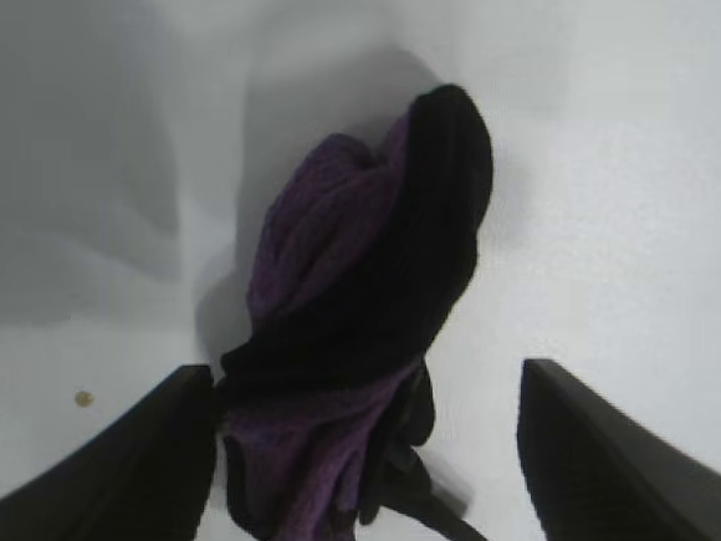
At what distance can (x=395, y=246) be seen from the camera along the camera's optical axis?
0.128m

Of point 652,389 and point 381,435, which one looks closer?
point 381,435

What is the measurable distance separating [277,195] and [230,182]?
12 millimetres

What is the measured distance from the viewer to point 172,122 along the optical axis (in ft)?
0.482

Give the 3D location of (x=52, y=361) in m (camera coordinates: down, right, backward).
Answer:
(0.023, -0.077, -0.161)

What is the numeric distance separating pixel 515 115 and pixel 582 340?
0.211ft

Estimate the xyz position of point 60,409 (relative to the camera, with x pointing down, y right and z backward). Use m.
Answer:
(0.036, -0.077, -0.166)

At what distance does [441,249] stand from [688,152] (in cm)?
7.7

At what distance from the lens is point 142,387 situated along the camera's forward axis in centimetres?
16.7

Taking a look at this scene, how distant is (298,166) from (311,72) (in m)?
0.022

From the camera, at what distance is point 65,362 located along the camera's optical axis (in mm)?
162

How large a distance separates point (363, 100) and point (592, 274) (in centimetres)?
7.6

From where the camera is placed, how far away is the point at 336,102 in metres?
0.147

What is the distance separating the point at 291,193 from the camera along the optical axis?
0.467 feet

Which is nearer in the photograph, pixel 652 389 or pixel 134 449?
pixel 134 449

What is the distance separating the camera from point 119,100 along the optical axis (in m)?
0.143

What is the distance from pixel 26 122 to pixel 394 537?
0.489 feet

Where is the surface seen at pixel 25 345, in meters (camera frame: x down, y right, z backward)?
(0.018, -0.083, -0.160)

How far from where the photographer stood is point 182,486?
104 millimetres

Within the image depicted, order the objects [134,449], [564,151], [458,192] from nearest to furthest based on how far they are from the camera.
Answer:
[134,449]
[458,192]
[564,151]

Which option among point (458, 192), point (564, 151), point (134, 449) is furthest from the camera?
point (564, 151)

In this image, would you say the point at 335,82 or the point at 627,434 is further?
the point at 335,82

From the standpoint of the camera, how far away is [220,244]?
0.156m
